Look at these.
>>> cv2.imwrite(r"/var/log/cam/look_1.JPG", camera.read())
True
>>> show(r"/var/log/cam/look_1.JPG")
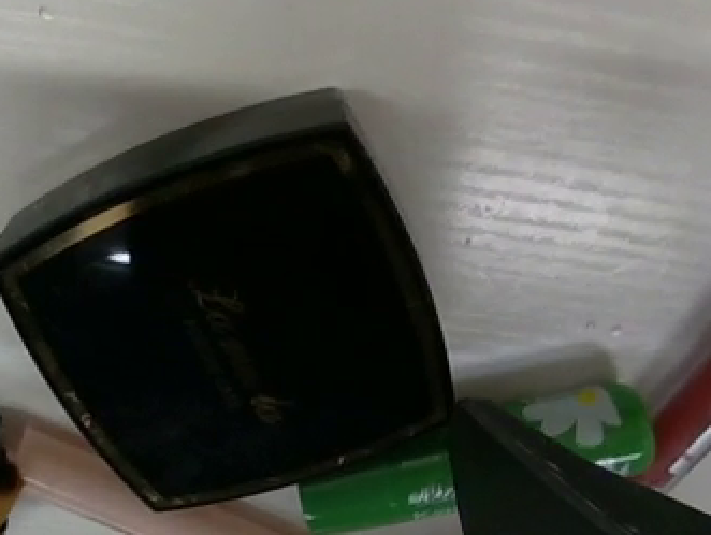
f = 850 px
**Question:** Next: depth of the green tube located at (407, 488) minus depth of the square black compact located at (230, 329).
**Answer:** I'd say 1.0 inches.

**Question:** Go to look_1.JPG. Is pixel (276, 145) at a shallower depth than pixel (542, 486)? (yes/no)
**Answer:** no

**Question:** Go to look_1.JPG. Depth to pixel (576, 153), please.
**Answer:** Roughly 5.9 inches from the viewpoint.

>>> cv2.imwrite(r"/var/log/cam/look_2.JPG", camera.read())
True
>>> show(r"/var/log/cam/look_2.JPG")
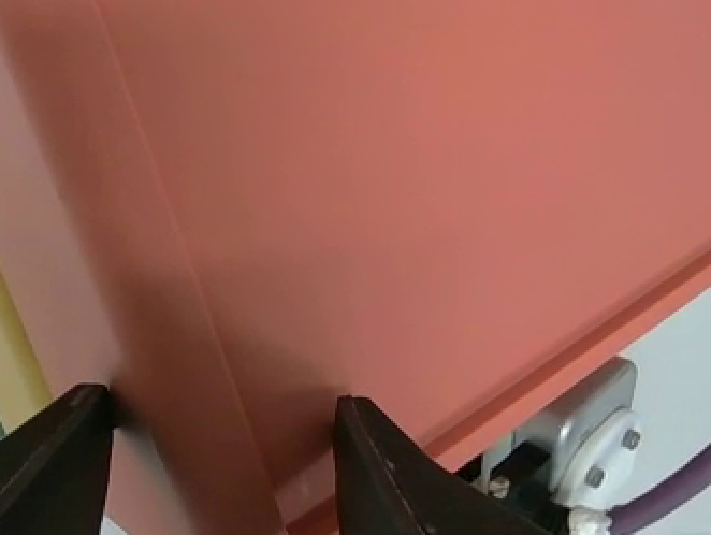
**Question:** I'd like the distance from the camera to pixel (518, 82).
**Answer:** It's roughly 6.7 inches from the lens.

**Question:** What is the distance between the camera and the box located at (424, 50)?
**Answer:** Looks like 6.1 inches.

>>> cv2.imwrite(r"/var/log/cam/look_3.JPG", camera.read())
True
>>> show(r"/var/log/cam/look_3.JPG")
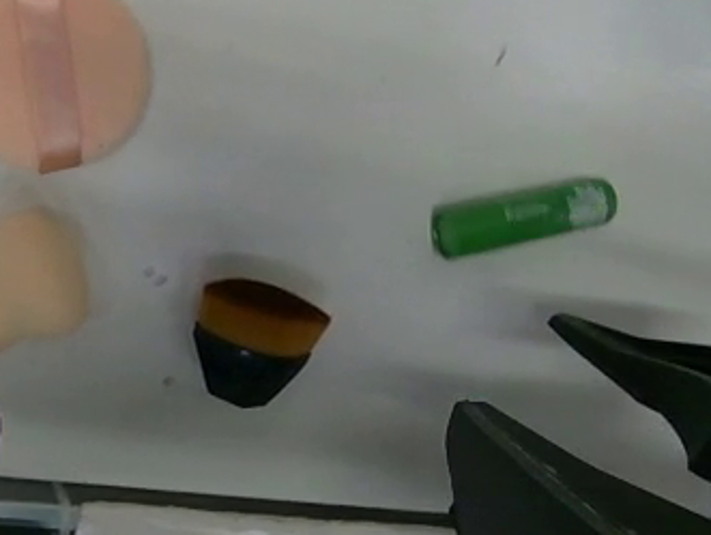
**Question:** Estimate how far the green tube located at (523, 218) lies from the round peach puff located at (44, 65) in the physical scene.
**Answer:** Close to 6.7 inches.

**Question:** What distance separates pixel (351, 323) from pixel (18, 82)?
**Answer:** Best guess: 5.7 inches.

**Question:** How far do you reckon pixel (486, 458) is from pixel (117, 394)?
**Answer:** It comes to 7.6 inches.

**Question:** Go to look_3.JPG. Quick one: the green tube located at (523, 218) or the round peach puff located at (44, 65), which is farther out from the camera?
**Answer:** It would be the green tube.

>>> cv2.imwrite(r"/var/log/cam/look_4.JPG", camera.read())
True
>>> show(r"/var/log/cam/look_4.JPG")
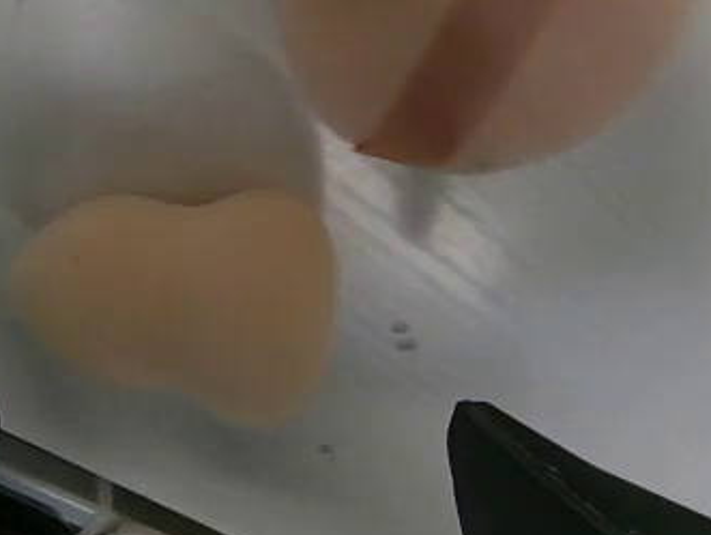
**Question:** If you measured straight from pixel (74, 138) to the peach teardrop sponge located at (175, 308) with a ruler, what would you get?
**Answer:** That's roughly 1.4 inches.

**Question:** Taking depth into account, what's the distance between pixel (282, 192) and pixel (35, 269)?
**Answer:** ~1.8 inches

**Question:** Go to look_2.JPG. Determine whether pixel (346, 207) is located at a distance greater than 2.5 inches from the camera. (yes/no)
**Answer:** yes

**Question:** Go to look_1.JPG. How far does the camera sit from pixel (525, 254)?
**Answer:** 6.2 inches from the camera.

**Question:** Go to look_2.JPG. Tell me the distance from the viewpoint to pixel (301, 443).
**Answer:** The depth is 5.6 inches.

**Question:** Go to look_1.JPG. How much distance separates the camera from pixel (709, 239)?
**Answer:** That's 6.3 inches.

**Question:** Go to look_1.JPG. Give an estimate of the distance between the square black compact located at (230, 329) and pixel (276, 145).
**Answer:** Just about 1.2 inches.

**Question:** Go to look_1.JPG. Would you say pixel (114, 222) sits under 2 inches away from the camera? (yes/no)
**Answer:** no

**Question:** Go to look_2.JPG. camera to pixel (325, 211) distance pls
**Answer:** 5.6 inches or so.

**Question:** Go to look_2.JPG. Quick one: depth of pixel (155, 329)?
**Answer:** Around 4.8 inches.

